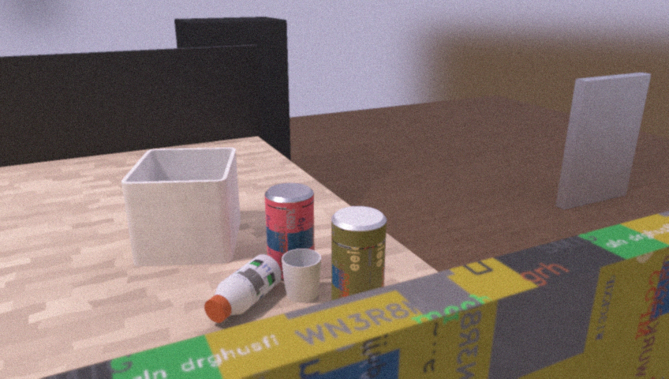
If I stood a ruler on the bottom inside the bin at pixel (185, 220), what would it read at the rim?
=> 12 centimetres
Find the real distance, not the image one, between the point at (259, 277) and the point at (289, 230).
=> 7 centimetres
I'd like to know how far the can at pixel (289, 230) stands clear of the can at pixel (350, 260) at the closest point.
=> 6 centimetres
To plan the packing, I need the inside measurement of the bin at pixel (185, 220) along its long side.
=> 15 centimetres
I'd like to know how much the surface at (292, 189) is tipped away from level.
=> 0 deg
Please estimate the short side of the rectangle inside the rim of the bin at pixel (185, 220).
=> 13 centimetres
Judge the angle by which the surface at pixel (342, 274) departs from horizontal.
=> 90 deg
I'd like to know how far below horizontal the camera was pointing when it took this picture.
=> 21 deg
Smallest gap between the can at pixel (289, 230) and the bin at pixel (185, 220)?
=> 6 centimetres
